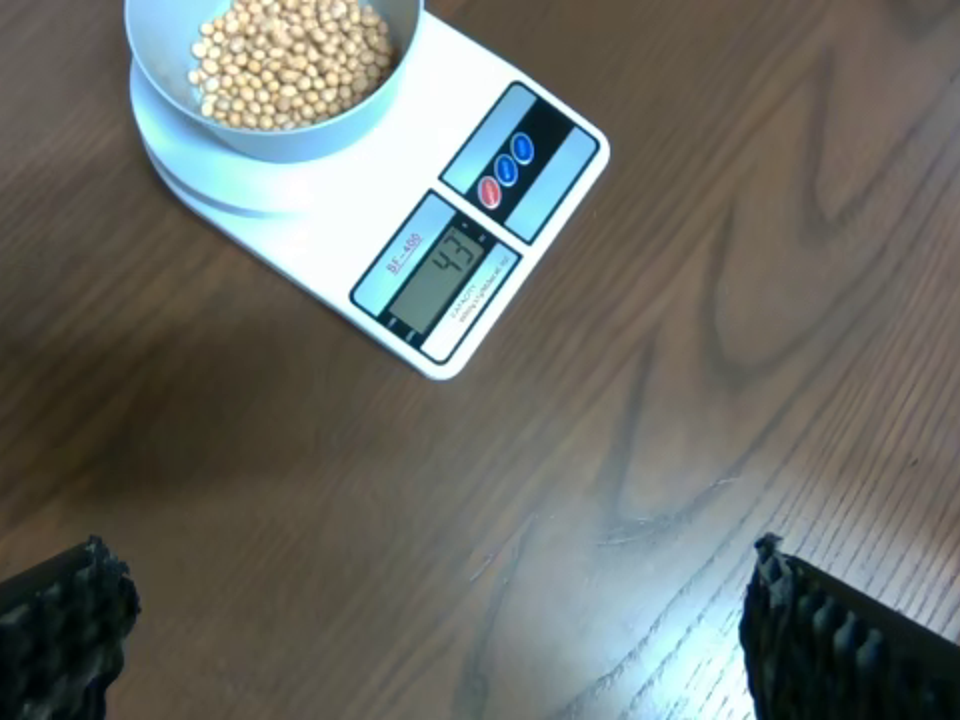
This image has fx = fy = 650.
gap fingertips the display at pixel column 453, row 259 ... 227 millimeters
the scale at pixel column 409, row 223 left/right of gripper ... Left
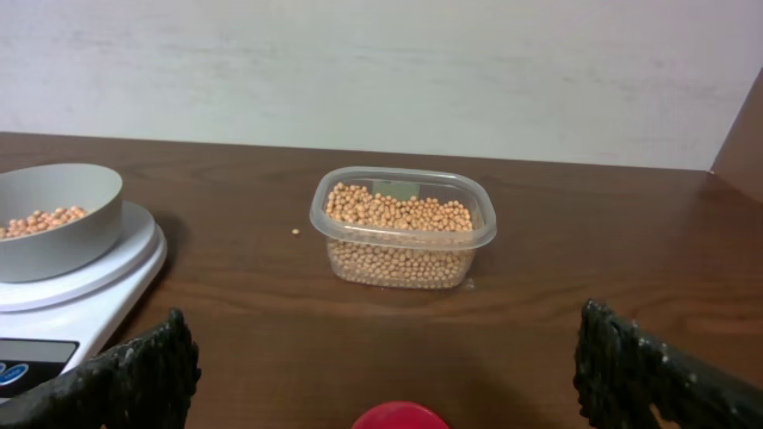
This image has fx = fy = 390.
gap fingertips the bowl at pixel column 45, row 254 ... 282 millimeters
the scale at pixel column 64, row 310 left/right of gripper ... Left
